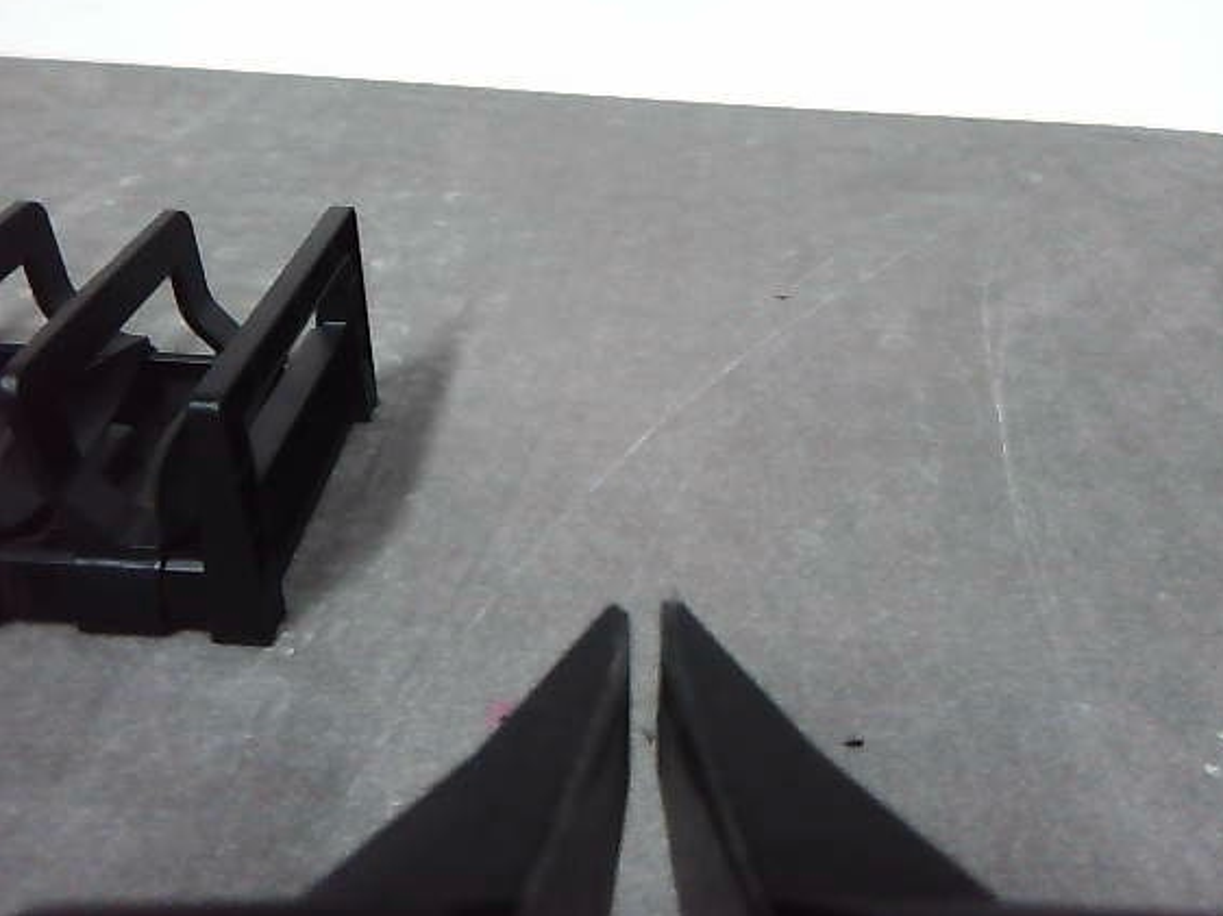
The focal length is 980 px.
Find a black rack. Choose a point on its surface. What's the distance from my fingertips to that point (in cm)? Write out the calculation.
Where the fingertips would meet: pixel (649, 637), depth ~ 12.3 cm
Black rack: pixel (66, 492), depth ~ 24.9 cm
Ahead = object depth - fingertip depth = 24.9 - 12.3 = 12.6 cm
Right of the fingertips ~ -14.6 cm
Down from the fingertips ~ -0.7 cm
Distance = sqrt(ahead**2 + right**2 + down**2) = sqrt(12.6**2 + (-14.6)**2 + (-0.7)**2) = 19.3 cm
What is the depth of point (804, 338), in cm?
42.7
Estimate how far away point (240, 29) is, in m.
0.686
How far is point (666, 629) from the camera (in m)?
0.112
